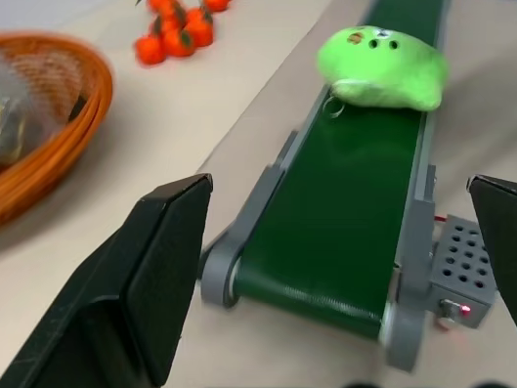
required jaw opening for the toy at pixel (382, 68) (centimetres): 6
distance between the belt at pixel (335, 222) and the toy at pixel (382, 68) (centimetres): 12
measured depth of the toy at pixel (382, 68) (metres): 0.27
